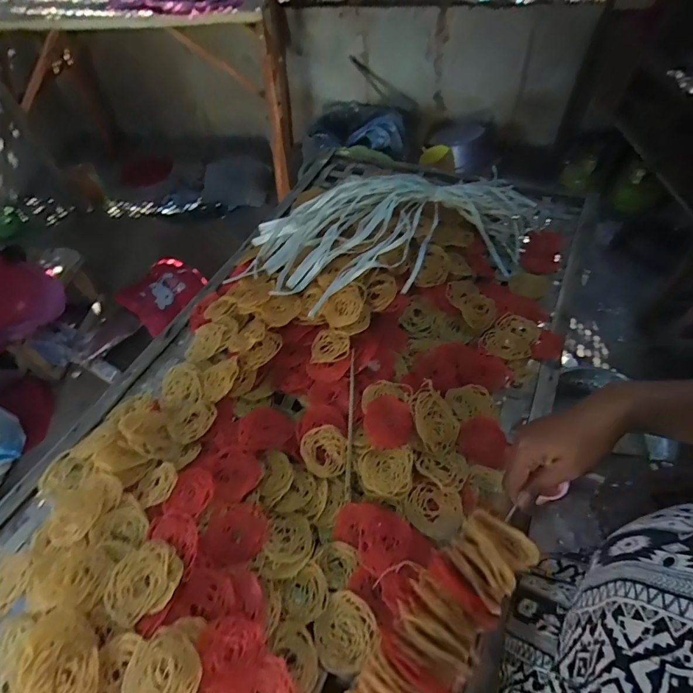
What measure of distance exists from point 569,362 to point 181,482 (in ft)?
5.24

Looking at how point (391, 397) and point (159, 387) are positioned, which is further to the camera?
point (159, 387)

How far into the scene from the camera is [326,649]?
41.3 cm

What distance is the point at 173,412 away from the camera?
0.58 metres

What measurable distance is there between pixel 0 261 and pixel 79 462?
5.378 ft

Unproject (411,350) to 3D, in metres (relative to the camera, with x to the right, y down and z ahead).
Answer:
(0.097, 0.006, 0.626)

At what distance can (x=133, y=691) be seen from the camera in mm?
369

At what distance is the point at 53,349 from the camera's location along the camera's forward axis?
5.734 feet

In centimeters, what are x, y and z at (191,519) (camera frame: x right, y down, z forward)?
(-16.8, 18.8, 45.7)

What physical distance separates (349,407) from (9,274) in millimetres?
1844

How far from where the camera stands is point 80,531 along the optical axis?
1.538ft

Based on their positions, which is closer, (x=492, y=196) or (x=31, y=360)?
(x=492, y=196)

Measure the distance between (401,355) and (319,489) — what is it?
22.3cm

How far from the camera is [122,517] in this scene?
18.75 inches

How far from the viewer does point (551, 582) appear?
39.5 cm

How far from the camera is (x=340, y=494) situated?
0.50 m

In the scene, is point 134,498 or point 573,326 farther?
point 573,326

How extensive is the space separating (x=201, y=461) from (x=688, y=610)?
1.499 ft

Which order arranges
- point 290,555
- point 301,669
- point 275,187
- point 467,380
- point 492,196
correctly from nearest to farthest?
point 301,669, point 290,555, point 467,380, point 492,196, point 275,187

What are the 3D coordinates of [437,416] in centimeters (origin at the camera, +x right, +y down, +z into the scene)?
(11.6, 8.9, 53.7)

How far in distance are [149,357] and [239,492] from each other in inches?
12.15

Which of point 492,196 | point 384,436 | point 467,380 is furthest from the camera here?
point 492,196

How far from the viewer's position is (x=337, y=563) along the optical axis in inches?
18.42
